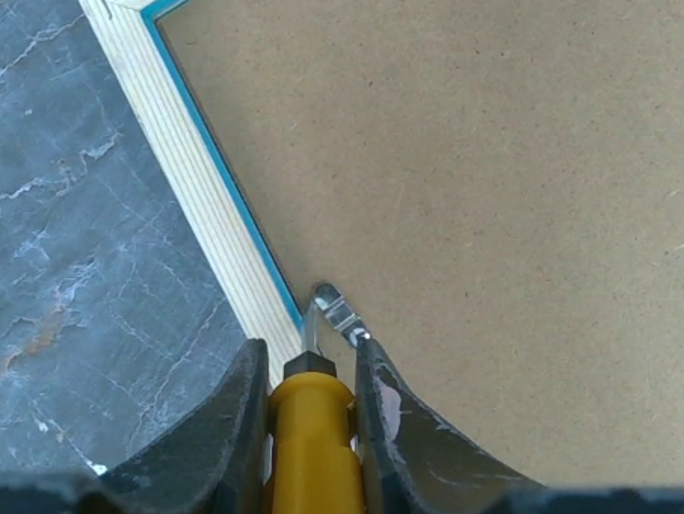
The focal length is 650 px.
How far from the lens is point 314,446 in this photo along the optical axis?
0.286 feet

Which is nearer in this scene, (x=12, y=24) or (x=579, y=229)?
(x=579, y=229)

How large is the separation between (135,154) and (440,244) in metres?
0.101

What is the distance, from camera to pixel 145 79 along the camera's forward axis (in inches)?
7.81

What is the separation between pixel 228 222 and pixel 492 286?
80 millimetres

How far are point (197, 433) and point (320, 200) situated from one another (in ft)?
0.372

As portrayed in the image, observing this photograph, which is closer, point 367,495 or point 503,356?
point 367,495

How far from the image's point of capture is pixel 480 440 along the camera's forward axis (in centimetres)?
19.3

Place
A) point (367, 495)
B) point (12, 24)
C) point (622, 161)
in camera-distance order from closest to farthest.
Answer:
point (367, 495) < point (622, 161) < point (12, 24)

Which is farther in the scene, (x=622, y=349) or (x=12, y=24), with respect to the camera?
(x=12, y=24)

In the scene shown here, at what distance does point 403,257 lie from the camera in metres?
0.193

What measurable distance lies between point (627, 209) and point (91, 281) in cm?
16.7

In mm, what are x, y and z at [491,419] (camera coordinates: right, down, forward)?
(44, 48, 192)

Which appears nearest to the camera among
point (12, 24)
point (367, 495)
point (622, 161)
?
point (367, 495)

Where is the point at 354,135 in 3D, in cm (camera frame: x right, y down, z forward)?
(0.3, -3.6, 19.4)

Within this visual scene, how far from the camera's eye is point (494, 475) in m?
0.077

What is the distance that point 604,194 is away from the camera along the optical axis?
184mm

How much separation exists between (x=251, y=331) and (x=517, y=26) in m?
0.118

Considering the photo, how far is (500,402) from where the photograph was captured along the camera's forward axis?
0.628ft

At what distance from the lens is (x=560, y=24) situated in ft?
0.615

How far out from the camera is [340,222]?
19.5 cm

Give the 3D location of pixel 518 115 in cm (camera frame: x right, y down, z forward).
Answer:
(5.0, -4.0, 18.7)

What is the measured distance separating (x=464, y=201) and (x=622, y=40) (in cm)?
6.2
